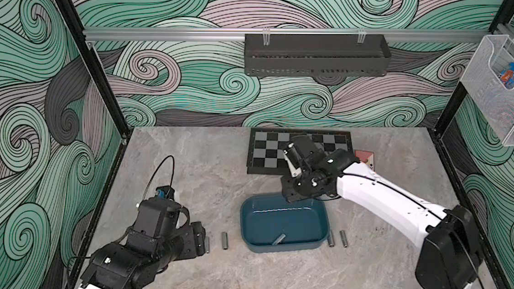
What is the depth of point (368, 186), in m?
0.57
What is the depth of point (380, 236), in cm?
96.2
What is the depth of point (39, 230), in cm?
81.5
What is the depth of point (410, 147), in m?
1.19
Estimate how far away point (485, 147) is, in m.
1.03
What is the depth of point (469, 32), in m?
0.97
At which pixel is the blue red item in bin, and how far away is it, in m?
(512, 73), 0.844 m
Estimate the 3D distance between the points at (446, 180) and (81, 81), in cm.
120.0
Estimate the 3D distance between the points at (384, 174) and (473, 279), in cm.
60.4
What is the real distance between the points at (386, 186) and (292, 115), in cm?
70.0
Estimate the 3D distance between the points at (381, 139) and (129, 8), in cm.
92.2
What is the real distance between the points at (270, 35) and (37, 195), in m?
0.73
